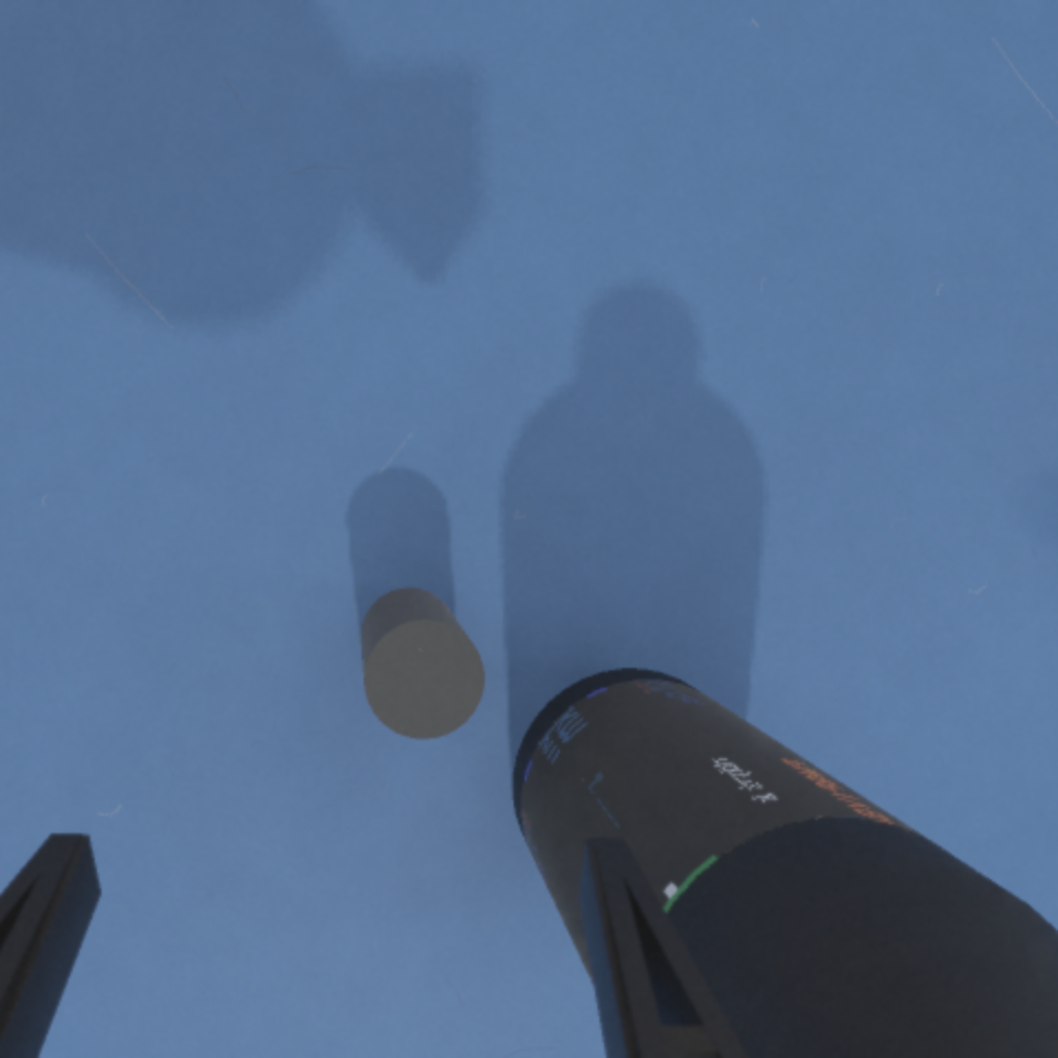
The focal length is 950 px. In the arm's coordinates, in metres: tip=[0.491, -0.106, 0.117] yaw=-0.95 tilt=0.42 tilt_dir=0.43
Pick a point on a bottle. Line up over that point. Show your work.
Bottle: at (794, 887)
Spot straight below the gripper: (343, 634)
Offset right in the image ~ 0.068 m
Offset up in the image ~ -0.014 m
Image right, in the arm's axes = (cos(yaw), sin(yaw)) = (cos(-0.95), sin(-0.95)) = (0.582, -0.813)
Image up, in the arm's axes = (-sin(yaw), cos(yaw)) = (0.813, 0.582)
Move = offset right * image right + offset up * image up = 0.068 * (0.582, -0.813) + (-0.014) * (0.813, 0.582) = (0.028, -0.063) m
New position = tip + move = (0.491, -0.106) + (0.028, -0.063) = (0.519, -0.169) m
Length of the move = sqrt(0.028**2 + (-0.063)**2) = 0.069 m
Lined up to begin with (within 0.02 m)? 0.069 >= 0.02, so no
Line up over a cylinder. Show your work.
Cylinder: at (419, 664)
Spot straight below the gripper: (343, 634)
Offset right in the image ~ 0.018 m
Offset up in the image ~ 0.003 m
Image right, in the arm's axes = (cos(yaw), sin(yaw)) = (cos(-0.95), sin(-0.95)) = (0.582, -0.813)
Image up, in the arm's axes = (-sin(yaw), cos(yaw)) = (0.813, 0.582)
Move = offset right * image right + offset up * image up = 0.018 * (0.582, -0.813) + 0.003 * (0.813, 0.582) = (0.013, -0.013) m
New position = tip + move = (0.491, -0.106) + (0.013, -0.013) = (0.504, -0.119) m
Length of the move = sqrt(0.013**2 + (-0.013)**2) = 0.018 m
Lined up to begin with (within 0.02 m)? 0.018 < 0.02, so yes
